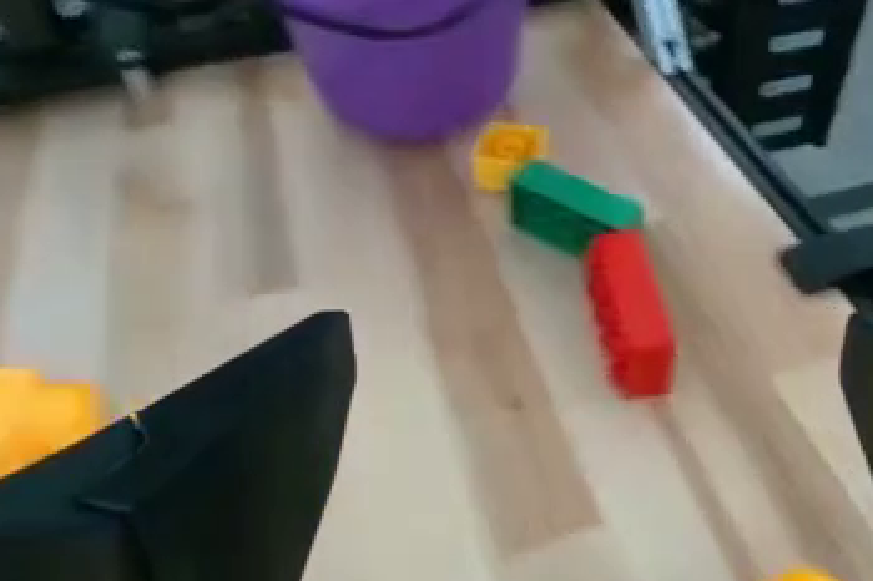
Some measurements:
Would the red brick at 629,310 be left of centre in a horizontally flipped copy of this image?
Yes
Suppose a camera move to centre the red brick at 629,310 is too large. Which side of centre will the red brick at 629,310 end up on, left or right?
Left
